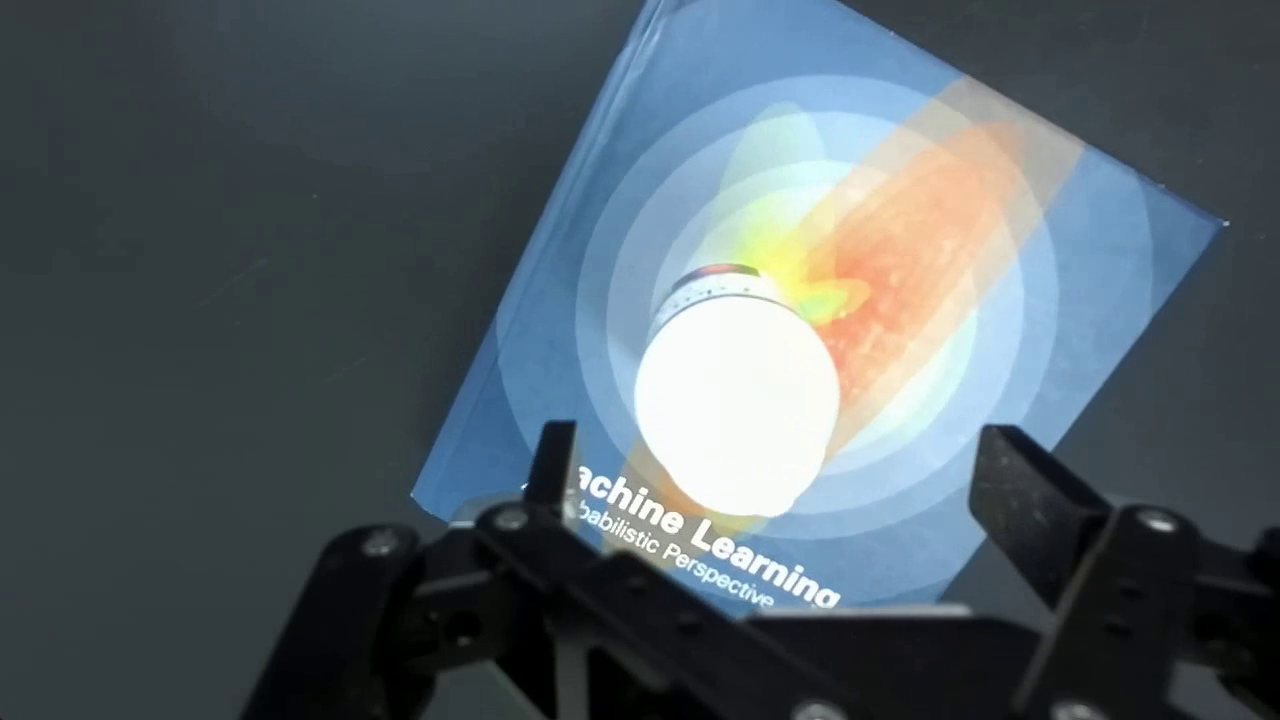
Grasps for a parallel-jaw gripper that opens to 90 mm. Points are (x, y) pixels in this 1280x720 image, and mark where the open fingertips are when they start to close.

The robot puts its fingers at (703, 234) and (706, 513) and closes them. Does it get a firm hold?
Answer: Yes

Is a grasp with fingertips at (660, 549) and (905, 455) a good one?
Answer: No

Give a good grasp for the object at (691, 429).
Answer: [[601, 398], [871, 363]]

